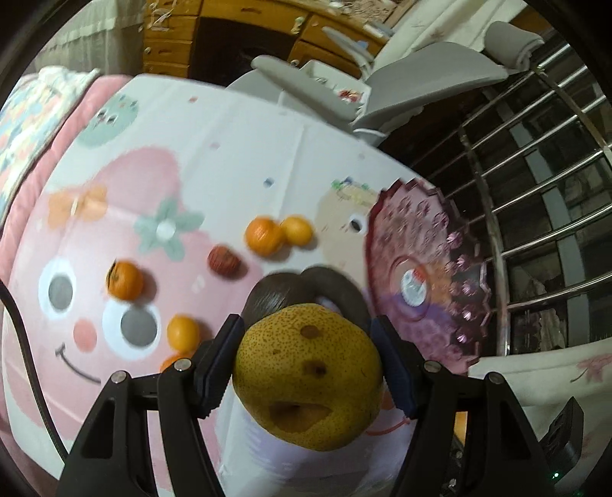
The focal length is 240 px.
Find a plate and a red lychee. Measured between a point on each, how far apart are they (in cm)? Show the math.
Plate: at (451, 267), depth ≈ 34.0 cm
Red lychee: at (224, 260), depth ≈ 20.7 cm
Difference across the image ≈ 32.0 cm
Depth difference = 34.0 - 20.7 = 13.3 cm
Straight-line distance = sqrt(difference across the image^2 + depth difference^2) = sqrt(32.0^2 + 13.3^2) = 34.7 cm
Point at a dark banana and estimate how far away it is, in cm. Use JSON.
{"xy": [340, 288], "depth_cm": 24.5}
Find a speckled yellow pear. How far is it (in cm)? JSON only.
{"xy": [310, 376], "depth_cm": 7.8}
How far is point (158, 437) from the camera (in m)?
0.150
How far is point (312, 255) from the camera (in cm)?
27.3
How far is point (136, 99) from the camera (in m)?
0.233
